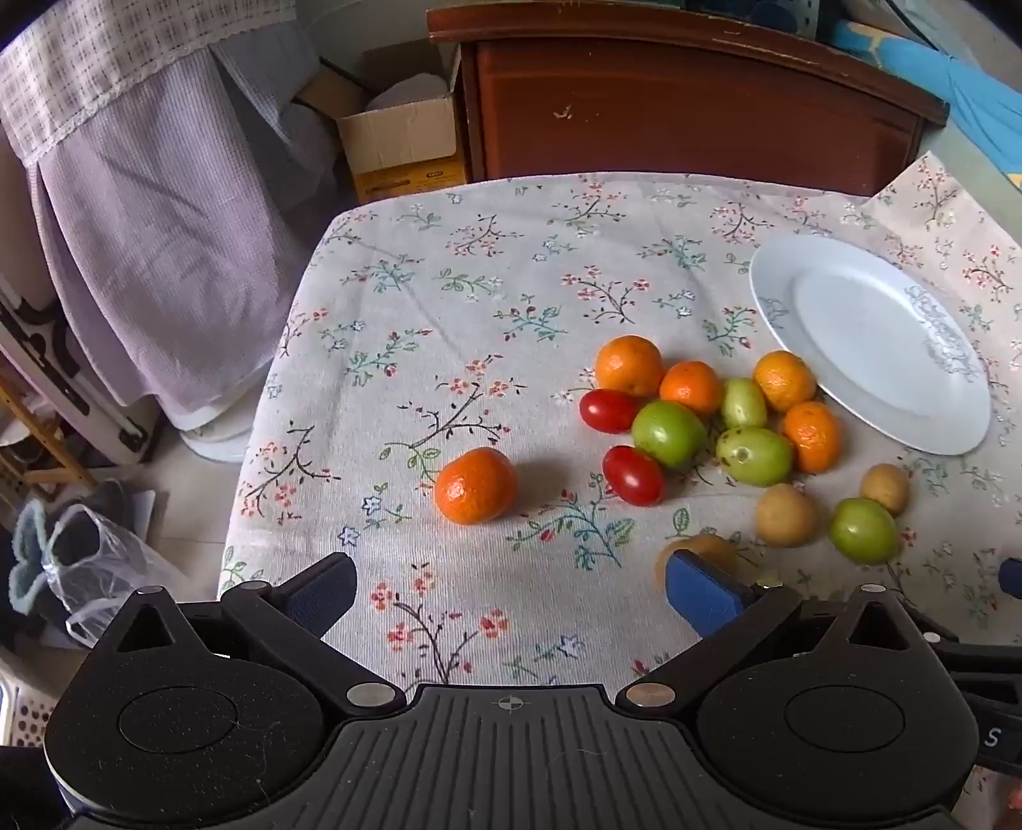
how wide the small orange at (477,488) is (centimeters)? Probably around 3.4 centimeters.
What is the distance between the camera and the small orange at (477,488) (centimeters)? About 17.8 centimeters.
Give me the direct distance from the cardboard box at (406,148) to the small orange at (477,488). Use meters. My estimate is 0.427 meters.
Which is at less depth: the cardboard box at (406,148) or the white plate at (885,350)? The white plate, by the look of it.
